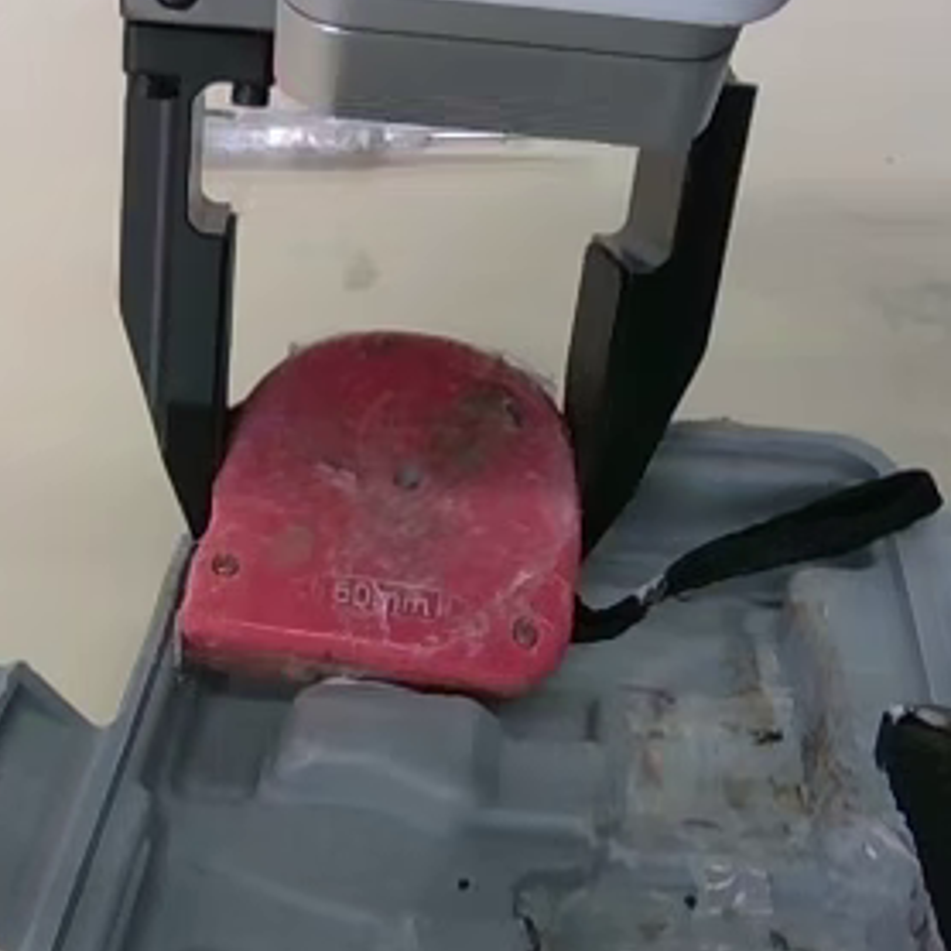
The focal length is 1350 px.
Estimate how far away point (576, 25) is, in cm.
11.2
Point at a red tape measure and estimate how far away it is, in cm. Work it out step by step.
Location: (384, 535)
Edges: (214, 491), (582, 527)
Apparent span = √((582 − 214)² + (527 − 491)²) = 370 px
Real span ≈ 5.6 cm
Depth = focal length × real span ÷ apparent span = 1350 × 5.6 ÷ 370 = 20.4 cm
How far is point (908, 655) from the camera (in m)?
0.20
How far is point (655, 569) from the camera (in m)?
0.23
